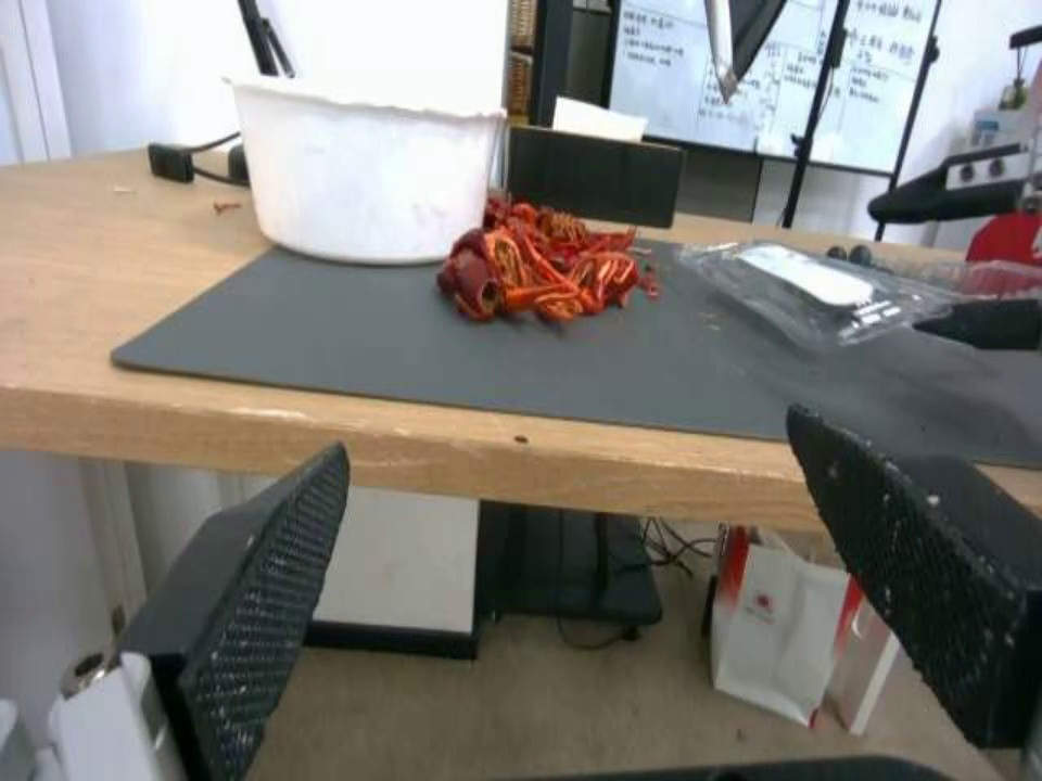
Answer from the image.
What length does the container located at (356, 180) have? Give it in cm.
Answer:
18.2 centimetres
What's the camera's distance to the container located at (356, 180)? Give it in cm.
Answer:
37.0 centimetres
How much distance lies between the container located at (356, 180) and the bag located at (783, 609), point to point? Give it in cm.
Answer:
103.4 centimetres
How far away from the viewer does the bag sit? Give it in cm.
Answer:
105.1 centimetres
